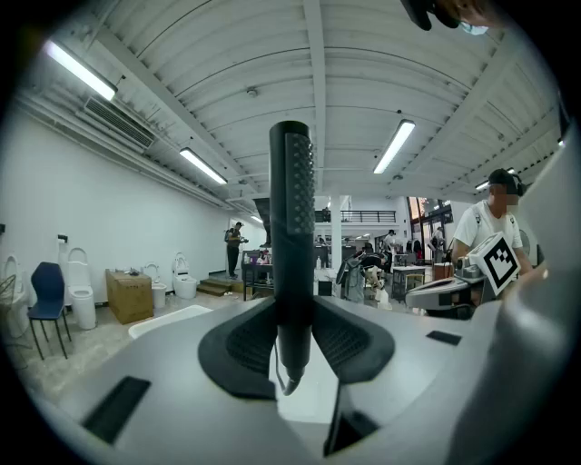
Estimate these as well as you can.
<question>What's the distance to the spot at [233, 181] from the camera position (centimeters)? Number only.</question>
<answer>319</answer>
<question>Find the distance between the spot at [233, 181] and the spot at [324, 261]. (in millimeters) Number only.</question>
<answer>2989</answer>
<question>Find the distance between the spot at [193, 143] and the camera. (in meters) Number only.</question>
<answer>1.76</answer>
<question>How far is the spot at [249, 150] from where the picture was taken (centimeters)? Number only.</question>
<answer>213</answer>
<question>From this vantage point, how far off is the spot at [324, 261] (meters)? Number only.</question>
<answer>3.14</answer>
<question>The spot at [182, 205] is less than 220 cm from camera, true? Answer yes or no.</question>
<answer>No.</answer>
